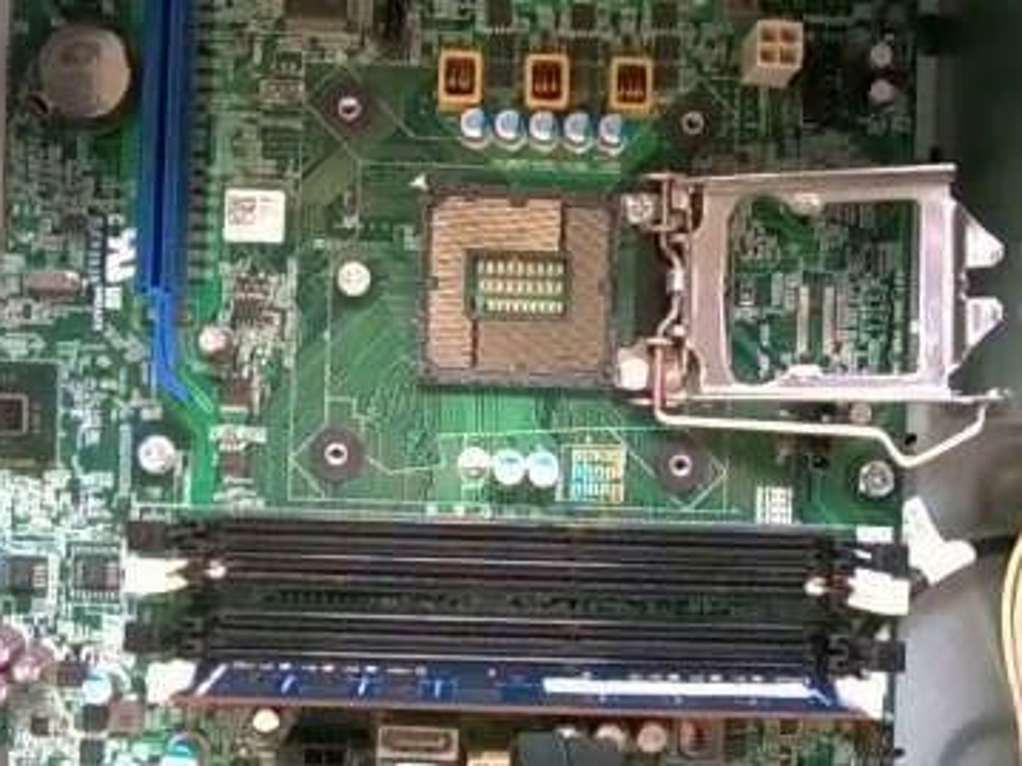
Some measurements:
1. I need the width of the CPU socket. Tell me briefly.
The real-world width of the CPU socket is close to 0.040 m.
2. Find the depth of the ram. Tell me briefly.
The camera sees the ram at a depth of 0.228 m.
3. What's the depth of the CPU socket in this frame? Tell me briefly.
The distance from the camera to the CPU socket is 0.245 m.
